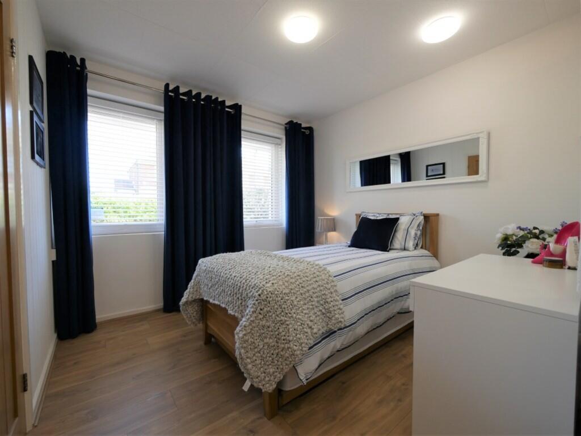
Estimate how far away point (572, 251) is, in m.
1.08
